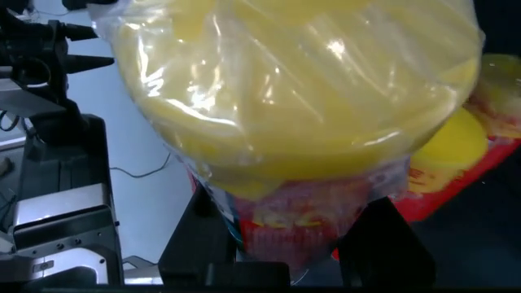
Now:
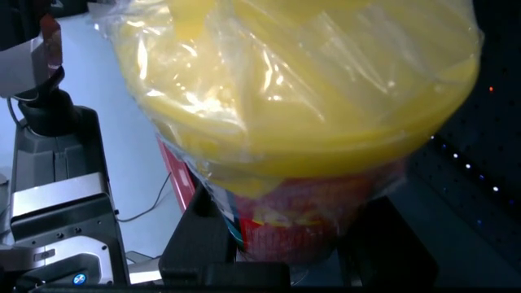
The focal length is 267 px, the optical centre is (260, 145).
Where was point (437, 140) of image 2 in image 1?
hidden
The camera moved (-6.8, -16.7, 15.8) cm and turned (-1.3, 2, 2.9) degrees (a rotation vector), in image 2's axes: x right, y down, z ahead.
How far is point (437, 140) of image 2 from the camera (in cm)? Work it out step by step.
Match in image 1: hidden, so can't triangulate
Depth by eye ≈ 32.1 cm
